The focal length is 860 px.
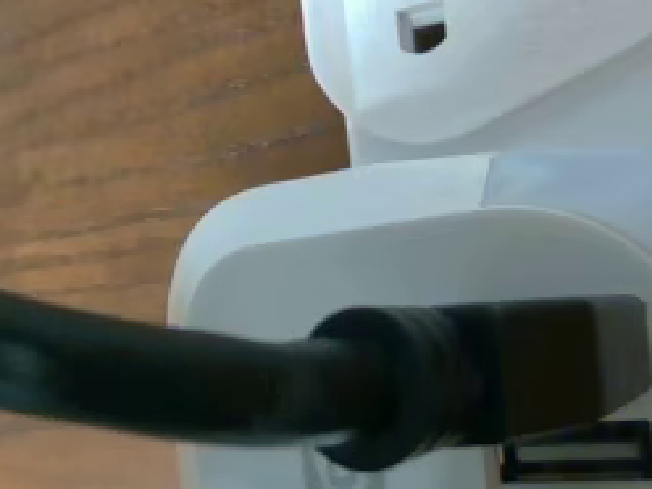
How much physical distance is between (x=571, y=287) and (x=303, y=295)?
25 millimetres

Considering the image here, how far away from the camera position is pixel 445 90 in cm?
11.1

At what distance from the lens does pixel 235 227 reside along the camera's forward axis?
9.0 cm

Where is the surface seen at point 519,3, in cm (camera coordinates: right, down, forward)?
(2.3, -2.9, 10.7)

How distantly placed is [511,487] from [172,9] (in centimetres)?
11.5

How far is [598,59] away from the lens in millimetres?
104

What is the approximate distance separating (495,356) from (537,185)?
0.115 feet

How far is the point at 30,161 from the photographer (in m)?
0.172

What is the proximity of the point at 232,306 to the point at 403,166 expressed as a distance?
2.2 centimetres

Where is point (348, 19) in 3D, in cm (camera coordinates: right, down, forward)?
(0.3, -2.9, 11.4)

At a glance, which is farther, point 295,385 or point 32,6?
point 32,6

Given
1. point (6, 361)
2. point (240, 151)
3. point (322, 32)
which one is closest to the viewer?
point (6, 361)

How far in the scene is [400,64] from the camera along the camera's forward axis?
0.112 meters

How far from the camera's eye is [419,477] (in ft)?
0.258

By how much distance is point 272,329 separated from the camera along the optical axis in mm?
85

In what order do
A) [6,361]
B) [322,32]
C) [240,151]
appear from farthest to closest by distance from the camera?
[240,151] > [322,32] > [6,361]

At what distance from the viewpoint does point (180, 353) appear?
3.6 centimetres

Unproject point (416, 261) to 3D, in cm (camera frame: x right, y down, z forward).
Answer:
(0.8, 0.2, 7.9)

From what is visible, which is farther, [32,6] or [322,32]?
[32,6]

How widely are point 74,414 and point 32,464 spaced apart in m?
0.150

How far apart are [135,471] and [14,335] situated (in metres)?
0.135

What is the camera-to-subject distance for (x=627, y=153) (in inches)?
3.15

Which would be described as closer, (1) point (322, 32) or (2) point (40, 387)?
(2) point (40, 387)
